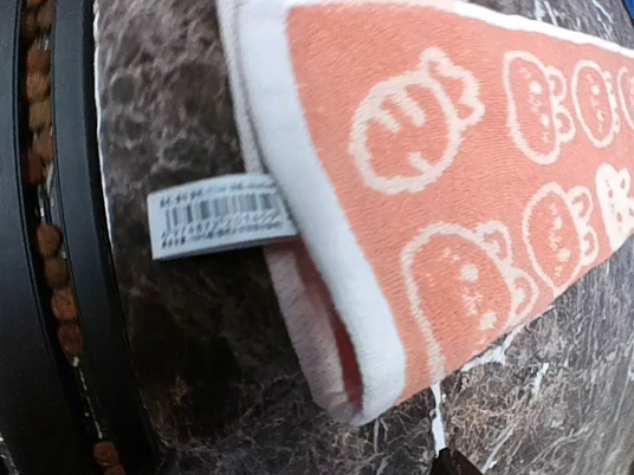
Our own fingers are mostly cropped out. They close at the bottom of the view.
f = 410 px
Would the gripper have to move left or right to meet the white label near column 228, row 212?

Confirmed: left.

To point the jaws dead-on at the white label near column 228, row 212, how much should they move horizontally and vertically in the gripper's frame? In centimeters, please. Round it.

Shift 2 cm left and 6 cm up.

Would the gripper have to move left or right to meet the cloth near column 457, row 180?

Confirmed: right.

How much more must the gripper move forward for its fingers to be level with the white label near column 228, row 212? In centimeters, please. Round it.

I'd say 2 cm.

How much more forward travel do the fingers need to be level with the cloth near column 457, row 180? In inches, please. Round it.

Still 2 in.

